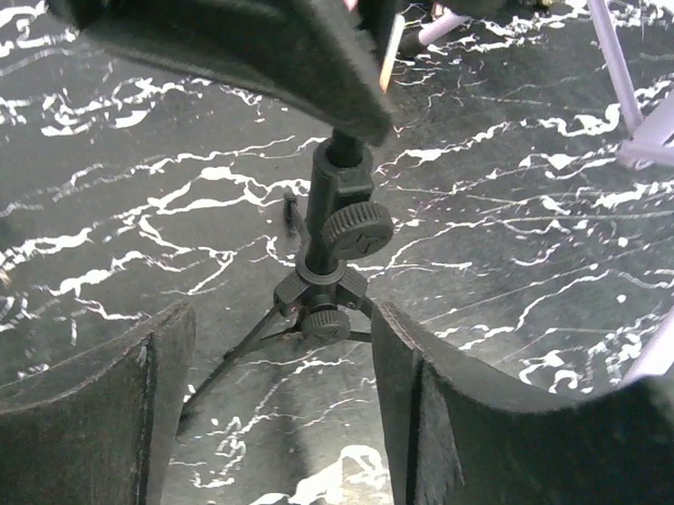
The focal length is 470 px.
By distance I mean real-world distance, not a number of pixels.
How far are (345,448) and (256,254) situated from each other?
0.433 ft

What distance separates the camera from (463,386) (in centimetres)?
7.9

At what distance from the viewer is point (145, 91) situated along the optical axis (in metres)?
0.377

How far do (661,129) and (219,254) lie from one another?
0.301 m

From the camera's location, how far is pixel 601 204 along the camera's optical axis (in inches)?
14.50

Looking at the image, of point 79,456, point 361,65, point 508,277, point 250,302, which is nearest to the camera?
point 79,456

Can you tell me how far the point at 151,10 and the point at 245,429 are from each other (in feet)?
0.690

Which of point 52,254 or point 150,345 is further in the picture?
point 52,254

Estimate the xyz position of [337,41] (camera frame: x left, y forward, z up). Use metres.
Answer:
(0.000, 0.092, 0.041)

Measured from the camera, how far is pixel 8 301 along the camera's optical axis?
272 mm

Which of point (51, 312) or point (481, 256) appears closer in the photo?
point (51, 312)

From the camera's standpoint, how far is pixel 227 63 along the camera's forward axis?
0.112 m

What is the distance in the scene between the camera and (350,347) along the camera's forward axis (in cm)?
28.4

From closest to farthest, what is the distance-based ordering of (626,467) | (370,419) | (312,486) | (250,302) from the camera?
1. (626,467)
2. (312,486)
3. (370,419)
4. (250,302)

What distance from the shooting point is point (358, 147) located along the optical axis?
13.4 cm

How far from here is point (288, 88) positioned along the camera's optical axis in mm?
110

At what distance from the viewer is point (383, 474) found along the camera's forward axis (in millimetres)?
250

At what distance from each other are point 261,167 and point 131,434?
276 mm

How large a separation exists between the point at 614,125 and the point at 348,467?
14.35 inches

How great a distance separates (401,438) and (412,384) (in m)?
0.020

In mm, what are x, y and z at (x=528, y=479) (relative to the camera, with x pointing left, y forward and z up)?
(-22, 57, -27)

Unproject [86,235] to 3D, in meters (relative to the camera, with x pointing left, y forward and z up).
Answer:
(0.167, 0.301, 0.011)

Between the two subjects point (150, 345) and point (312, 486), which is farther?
point (312, 486)
